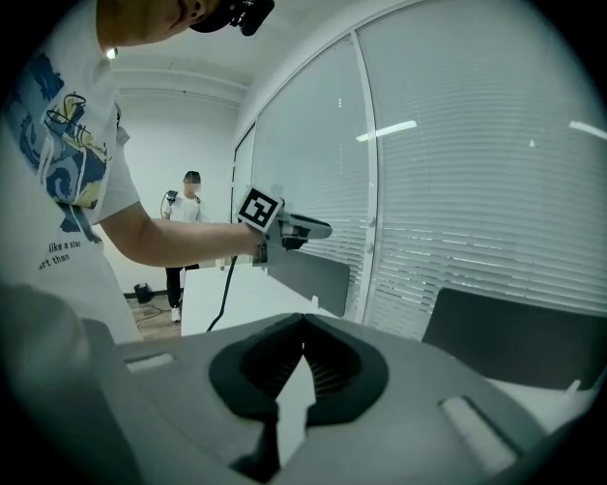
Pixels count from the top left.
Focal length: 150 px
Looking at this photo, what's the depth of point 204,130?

Estimated at 69.6 in.

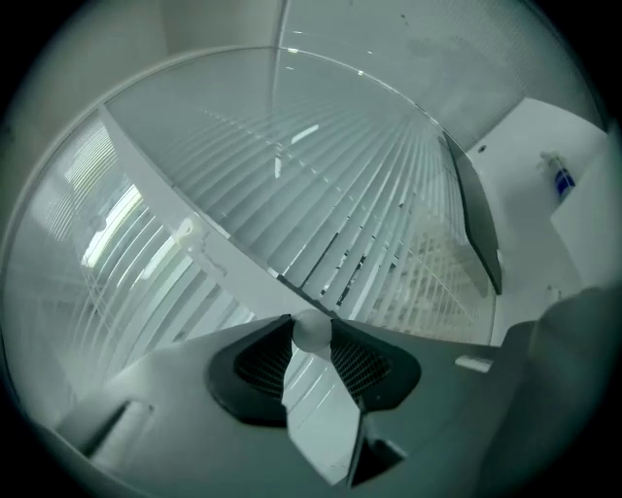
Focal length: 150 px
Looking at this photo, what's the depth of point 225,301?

Estimated at 4.9 in.

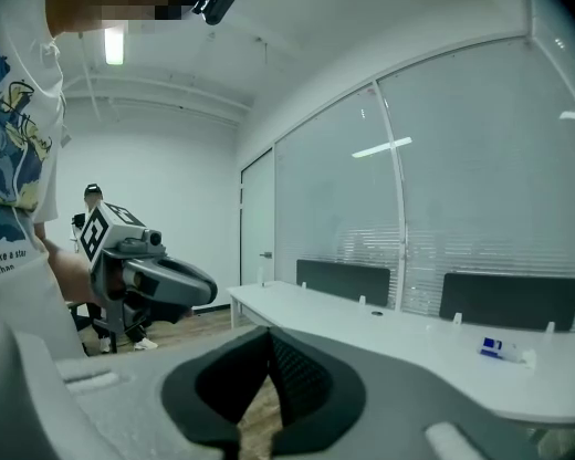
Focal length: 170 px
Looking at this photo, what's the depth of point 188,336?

Estimated at 62.1 in.

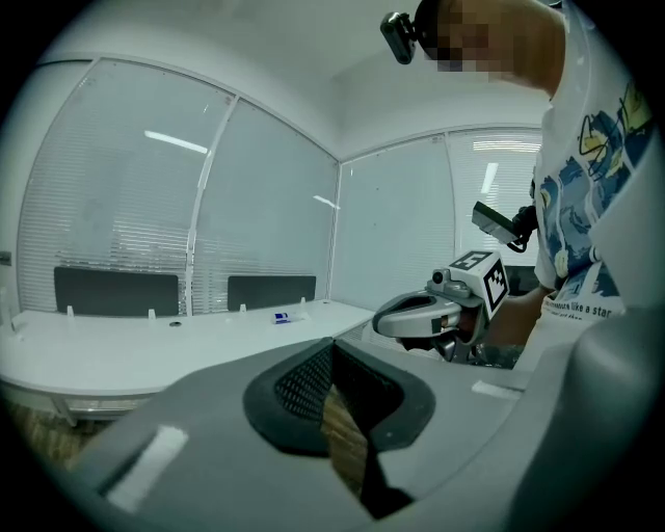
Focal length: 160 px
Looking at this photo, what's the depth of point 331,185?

Estimated at 65.3 in.

